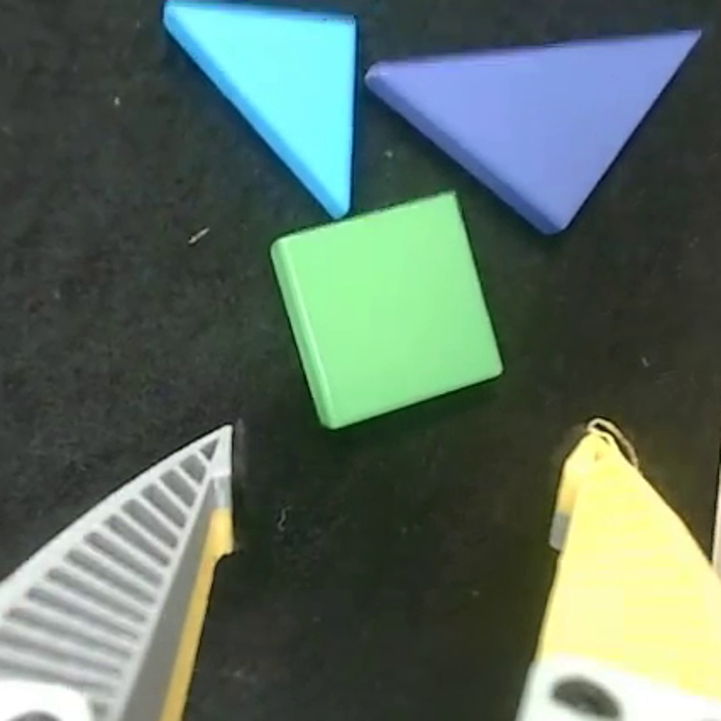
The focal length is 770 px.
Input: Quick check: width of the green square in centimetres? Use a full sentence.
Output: The green square measures 3.6 cm across.
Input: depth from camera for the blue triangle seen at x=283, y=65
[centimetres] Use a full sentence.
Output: The depth of the blue triangle seen at x=283, y=65 is 13.5 cm.
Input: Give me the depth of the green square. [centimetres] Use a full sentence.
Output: The estimated depth of the green square from the camera is 13.9 cm.
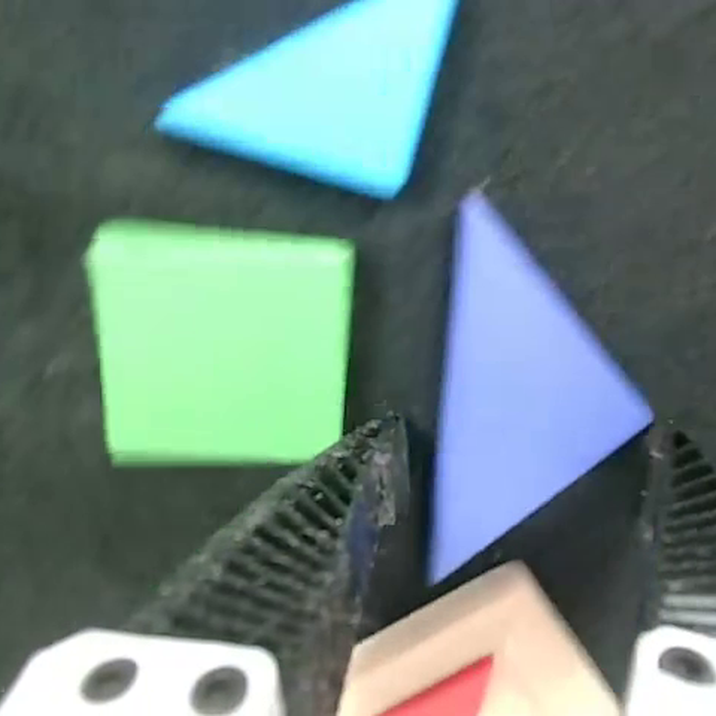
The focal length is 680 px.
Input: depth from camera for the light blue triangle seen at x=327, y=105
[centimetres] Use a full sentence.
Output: The depth of the light blue triangle seen at x=327, y=105 is 9.9 cm.
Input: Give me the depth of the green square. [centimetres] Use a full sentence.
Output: The estimated depth of the green square from the camera is 10.6 cm.
